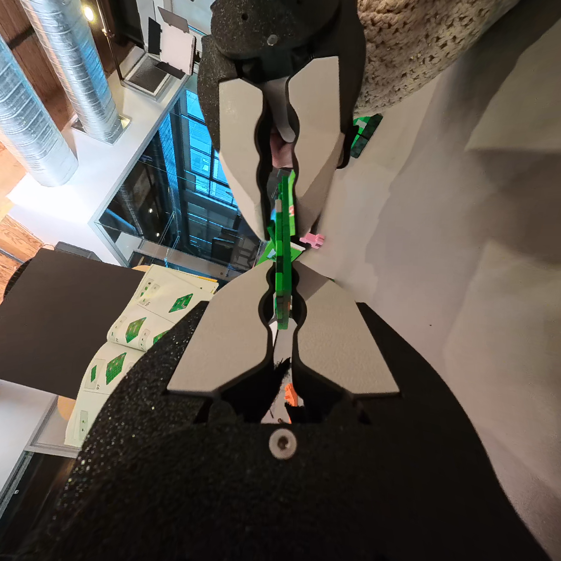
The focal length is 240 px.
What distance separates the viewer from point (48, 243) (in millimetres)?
3280

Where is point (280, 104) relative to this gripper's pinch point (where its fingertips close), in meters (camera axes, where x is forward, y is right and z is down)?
(0.006, 0.000, -0.103)

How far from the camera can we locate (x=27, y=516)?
2783mm

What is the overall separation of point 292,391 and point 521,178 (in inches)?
11.96

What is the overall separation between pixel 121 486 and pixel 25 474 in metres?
4.751

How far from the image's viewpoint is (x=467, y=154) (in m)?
0.180

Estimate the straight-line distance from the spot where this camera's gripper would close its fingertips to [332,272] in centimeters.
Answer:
21.4

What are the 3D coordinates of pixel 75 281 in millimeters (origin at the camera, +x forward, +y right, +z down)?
(550, -479, 3)

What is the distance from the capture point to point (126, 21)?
311.8 centimetres

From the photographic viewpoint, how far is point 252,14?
12.8 centimetres

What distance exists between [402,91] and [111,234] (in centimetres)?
388.0

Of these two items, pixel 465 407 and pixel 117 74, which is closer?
pixel 465 407

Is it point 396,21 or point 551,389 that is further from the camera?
point 396,21

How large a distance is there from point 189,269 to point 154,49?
114.32 inches

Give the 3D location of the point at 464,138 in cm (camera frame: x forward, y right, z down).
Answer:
(18.8, 14.7, -11.3)

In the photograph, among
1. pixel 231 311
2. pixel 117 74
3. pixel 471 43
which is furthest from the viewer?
pixel 117 74

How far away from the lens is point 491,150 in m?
0.161

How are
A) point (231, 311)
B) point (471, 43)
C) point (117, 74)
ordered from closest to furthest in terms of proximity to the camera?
point (231, 311), point (471, 43), point (117, 74)

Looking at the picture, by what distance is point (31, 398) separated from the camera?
2.918 meters

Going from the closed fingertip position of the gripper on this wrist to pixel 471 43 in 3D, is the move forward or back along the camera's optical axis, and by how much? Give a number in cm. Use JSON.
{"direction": "forward", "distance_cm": 3.6}

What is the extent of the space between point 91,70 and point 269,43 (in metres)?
3.365

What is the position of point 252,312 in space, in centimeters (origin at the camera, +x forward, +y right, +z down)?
(9.0, -1.1, 1.2)

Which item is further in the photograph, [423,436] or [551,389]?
[551,389]

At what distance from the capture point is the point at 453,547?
3.8cm

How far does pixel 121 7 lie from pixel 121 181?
2305 millimetres

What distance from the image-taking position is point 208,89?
0.136m

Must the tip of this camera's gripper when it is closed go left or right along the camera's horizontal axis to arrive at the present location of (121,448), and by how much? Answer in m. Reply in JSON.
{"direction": "left", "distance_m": 0.035}
